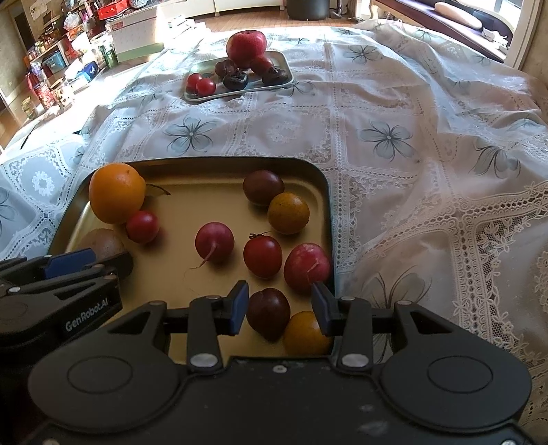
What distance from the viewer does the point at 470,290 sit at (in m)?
0.111

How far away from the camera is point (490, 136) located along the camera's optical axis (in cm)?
24.1

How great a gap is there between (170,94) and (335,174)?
1.067 ft

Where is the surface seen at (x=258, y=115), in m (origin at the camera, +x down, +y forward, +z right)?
(-0.149, 0.336, -0.022)

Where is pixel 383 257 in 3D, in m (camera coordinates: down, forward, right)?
(0.026, 0.176, 0.080)

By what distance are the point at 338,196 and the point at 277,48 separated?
1.332 feet

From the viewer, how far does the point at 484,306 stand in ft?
0.326

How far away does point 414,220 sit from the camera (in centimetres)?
16.9

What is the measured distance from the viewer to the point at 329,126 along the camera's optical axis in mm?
308

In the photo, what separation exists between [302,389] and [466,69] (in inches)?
27.15

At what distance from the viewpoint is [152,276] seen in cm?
23.1

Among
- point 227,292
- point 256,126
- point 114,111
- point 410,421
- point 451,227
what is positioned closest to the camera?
point 410,421

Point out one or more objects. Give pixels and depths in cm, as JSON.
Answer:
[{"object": "small yellow-orange fruit", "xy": [304, 334], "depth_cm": 16.8}, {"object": "dark plum", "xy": [268, 317], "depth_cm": 18.2}, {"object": "red cherry tomato", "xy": [263, 256], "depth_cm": 21.2}, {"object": "pink radish", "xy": [306, 267], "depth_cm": 19.0}, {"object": "gold tray", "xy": [213, 201], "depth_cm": 27.0}]

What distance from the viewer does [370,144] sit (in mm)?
287

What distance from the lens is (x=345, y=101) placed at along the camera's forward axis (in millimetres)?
335

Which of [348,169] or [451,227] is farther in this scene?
[348,169]

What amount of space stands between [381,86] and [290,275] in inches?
13.44

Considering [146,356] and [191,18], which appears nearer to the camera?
[146,356]
